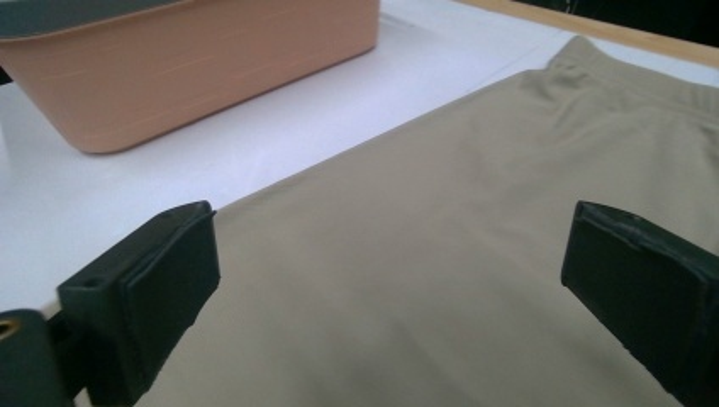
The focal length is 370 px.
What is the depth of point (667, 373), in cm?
6.8
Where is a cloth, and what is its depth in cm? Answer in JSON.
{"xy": [392, 302], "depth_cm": 15.0}
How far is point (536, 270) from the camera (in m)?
0.16
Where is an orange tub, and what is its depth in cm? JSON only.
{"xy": [126, 73], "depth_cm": 20.2}
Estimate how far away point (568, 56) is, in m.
0.30
